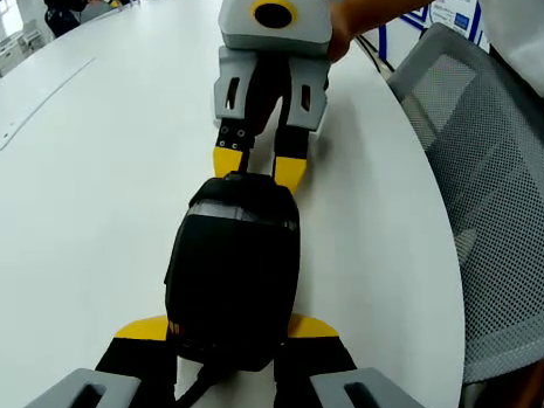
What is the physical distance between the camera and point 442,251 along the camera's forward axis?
180mm

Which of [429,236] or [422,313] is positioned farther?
[429,236]

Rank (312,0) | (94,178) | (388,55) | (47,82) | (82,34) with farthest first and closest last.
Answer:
(388,55)
(82,34)
(47,82)
(94,178)
(312,0)

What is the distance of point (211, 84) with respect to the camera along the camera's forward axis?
0.289 metres

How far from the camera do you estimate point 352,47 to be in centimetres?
45.8

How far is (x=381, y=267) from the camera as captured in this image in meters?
0.167

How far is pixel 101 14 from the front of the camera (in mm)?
819

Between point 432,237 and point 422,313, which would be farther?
point 432,237

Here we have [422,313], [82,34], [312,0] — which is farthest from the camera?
[82,34]

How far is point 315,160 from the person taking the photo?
0.222 metres

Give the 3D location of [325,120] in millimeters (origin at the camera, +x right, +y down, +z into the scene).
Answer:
(62, -92, 261)

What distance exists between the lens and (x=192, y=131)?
229mm

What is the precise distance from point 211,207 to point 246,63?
0.138 meters

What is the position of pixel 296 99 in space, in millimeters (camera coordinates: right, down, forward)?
(19, -75, 168)

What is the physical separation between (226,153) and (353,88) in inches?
10.09

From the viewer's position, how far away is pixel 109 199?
17.4 centimetres

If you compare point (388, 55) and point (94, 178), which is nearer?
point (94, 178)

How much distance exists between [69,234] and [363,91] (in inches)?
15.47

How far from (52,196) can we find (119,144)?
0.293ft

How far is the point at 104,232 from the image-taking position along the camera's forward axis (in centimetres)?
15.6

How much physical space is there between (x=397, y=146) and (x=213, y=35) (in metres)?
0.428

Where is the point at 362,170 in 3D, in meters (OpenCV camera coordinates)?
(0.086, -0.031, 0.222)

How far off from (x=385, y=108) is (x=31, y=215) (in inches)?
17.29
